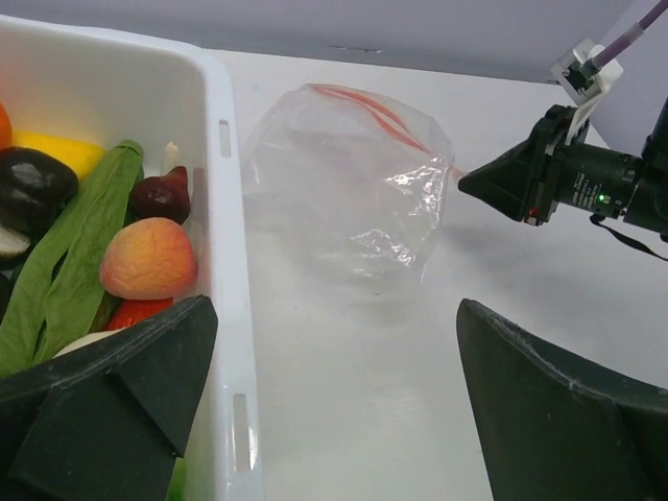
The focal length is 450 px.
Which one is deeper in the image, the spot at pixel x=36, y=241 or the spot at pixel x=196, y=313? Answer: the spot at pixel x=36, y=241
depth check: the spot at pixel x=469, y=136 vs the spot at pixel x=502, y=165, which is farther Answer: the spot at pixel x=469, y=136
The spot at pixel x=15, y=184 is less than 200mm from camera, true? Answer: no
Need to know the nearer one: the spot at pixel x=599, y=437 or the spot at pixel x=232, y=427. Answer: the spot at pixel x=599, y=437
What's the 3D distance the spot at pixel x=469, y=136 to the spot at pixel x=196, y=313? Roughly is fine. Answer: 651mm
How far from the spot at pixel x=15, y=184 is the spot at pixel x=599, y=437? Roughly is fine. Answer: 389mm
